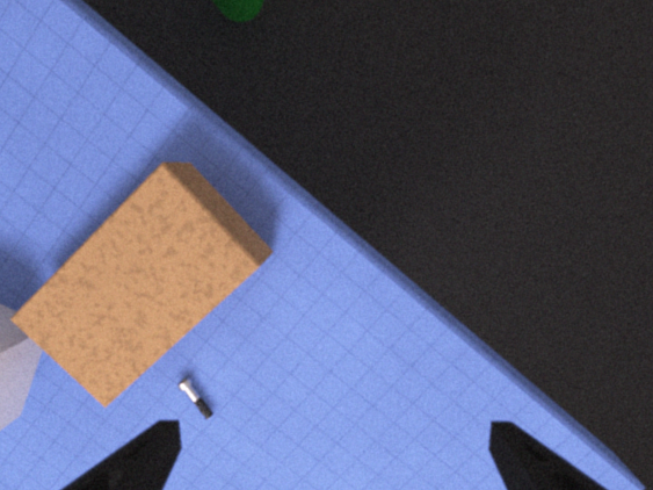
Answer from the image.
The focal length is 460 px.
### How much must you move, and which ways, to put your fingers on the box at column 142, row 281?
left by 64 millimeters, up by 21 millimeters and forward by 55 millimeters

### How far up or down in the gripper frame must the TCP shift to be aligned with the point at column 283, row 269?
up by 19 millimeters

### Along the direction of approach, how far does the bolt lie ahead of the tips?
76 millimeters

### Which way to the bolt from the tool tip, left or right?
left

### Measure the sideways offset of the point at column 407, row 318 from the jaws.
right by 29 millimeters

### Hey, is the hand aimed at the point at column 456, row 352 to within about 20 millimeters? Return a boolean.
false

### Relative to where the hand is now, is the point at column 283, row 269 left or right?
left

